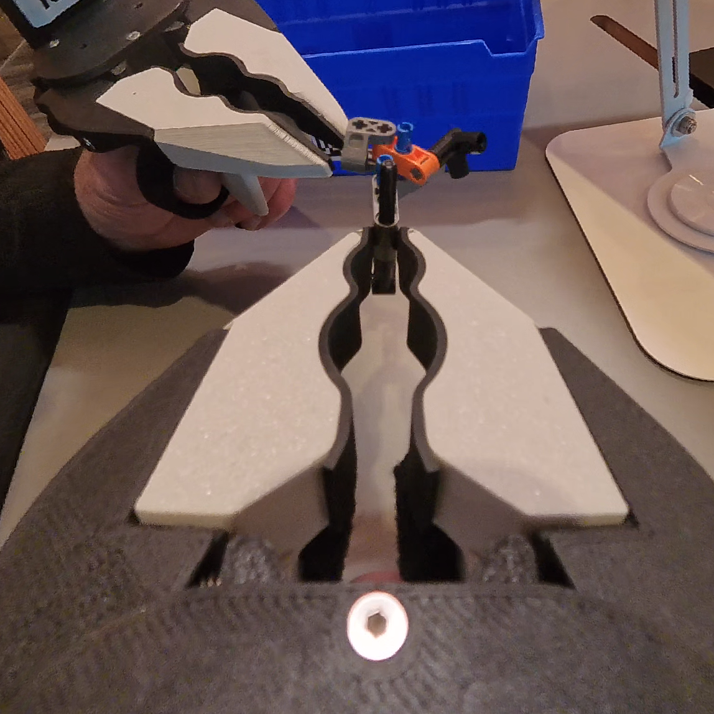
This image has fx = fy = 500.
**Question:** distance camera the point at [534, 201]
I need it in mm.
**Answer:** 330

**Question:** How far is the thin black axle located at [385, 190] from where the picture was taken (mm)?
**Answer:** 142

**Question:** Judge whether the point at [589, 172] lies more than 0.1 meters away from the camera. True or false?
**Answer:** true

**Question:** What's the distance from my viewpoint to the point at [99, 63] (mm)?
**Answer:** 187

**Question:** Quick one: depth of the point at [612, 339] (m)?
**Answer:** 0.262

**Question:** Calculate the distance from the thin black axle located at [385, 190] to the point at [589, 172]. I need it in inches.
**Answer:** 10.2

